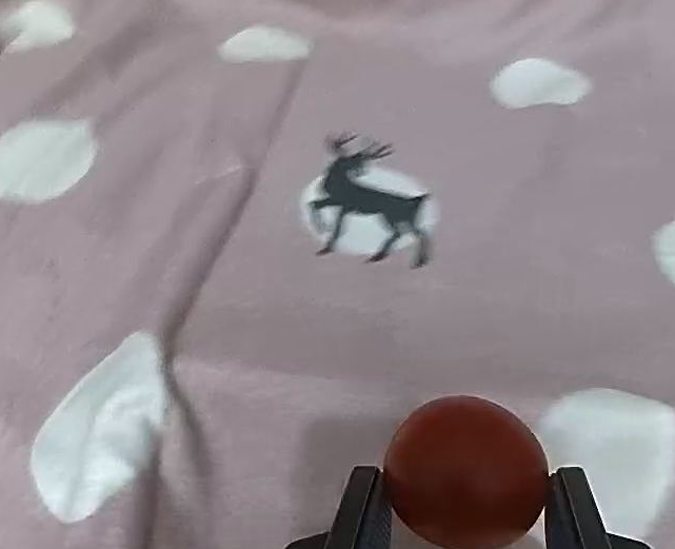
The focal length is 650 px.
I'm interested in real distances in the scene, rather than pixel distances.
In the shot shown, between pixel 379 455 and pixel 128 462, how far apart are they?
0.084 m

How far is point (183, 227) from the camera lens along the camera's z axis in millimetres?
291

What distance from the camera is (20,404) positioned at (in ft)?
0.739

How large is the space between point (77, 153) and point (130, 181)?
0.042m

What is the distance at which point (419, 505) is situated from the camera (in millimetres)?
105

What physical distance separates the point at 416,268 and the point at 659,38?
0.320 m

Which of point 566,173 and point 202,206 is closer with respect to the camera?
point 202,206

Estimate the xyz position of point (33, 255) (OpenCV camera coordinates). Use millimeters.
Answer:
(-142, -10, 277)

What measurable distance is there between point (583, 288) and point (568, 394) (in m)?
0.095

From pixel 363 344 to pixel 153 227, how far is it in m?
0.119

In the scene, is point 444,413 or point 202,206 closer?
point 444,413

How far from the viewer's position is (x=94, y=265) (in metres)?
0.276

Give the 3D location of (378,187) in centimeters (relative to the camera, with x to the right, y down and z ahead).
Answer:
(2.1, -4.6, 33.9)

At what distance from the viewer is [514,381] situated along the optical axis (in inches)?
9.02

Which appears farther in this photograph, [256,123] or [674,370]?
[256,123]

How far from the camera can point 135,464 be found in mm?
190

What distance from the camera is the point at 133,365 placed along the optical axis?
0.686 feet

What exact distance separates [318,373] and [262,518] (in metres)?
0.053

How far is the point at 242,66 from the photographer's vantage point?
411 mm

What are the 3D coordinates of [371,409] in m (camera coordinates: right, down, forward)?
(0.011, 0.046, 0.218)

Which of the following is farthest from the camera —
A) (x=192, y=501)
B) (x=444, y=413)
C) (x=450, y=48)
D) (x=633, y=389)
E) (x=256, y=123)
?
(x=450, y=48)

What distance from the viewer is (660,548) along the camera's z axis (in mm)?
208

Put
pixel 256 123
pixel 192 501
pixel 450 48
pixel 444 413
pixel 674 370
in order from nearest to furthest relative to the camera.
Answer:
pixel 444 413, pixel 192 501, pixel 674 370, pixel 256 123, pixel 450 48
